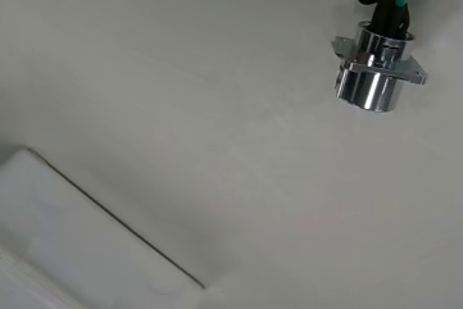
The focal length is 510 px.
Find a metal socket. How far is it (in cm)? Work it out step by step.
Location: (371, 71)
Edge pixels: (338, 70), (417, 63)
Apparent span = sqrt((417 - 338)^2 + (70 - 63)^2) = 79 px
Real span ≈ 3.0 cm
Distance = focal length * real span / apparent span = 510 * 3.0 / 79 = 19.4 cm
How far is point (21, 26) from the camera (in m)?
0.334
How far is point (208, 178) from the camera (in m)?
0.348
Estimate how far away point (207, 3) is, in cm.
24.6
